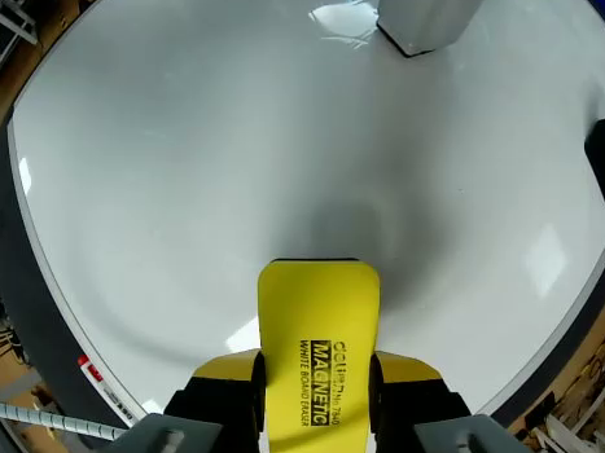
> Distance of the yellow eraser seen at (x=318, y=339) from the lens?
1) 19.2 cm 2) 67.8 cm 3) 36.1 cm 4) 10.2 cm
4
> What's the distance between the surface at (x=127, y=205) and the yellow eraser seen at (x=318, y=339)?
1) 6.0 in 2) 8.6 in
1
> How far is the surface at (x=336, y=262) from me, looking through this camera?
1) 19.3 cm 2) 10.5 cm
2
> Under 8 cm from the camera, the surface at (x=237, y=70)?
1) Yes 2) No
2
